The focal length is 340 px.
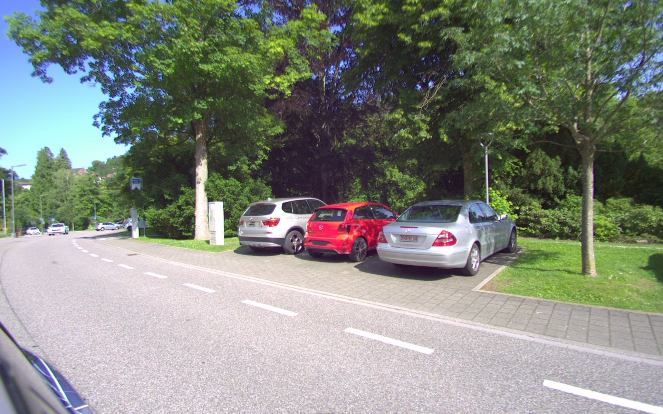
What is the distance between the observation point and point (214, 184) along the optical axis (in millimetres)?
17793

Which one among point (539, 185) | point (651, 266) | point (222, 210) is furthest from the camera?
point (539, 185)

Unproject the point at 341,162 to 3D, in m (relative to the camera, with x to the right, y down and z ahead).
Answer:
(1.34, -3.72, 30.16)

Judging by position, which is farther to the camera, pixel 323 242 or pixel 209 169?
pixel 209 169

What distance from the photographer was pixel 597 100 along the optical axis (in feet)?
16.9

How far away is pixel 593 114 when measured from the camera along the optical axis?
5966mm

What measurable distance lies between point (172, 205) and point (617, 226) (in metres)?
20.7

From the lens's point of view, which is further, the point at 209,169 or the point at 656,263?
the point at 209,169

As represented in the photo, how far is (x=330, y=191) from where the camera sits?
3331 cm

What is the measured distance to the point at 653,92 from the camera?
554 cm

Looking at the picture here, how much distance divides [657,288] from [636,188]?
55.4ft

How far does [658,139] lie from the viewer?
19.6 ft

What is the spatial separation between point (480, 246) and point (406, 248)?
1.53m

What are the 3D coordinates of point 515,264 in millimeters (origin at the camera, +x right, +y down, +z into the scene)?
(4125, 1251, 7511)

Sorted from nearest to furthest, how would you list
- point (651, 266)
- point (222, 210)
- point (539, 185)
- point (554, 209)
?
point (651, 266) → point (222, 210) → point (539, 185) → point (554, 209)

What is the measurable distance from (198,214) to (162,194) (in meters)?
2.82

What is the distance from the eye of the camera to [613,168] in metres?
16.8

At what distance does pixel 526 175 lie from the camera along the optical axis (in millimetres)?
18194

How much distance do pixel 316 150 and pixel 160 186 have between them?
59.0 ft

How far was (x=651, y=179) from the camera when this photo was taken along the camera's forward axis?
17083mm

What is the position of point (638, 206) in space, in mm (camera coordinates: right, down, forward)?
(13980, 47, 15443)

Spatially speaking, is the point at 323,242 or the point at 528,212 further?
the point at 528,212

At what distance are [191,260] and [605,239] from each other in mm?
15496
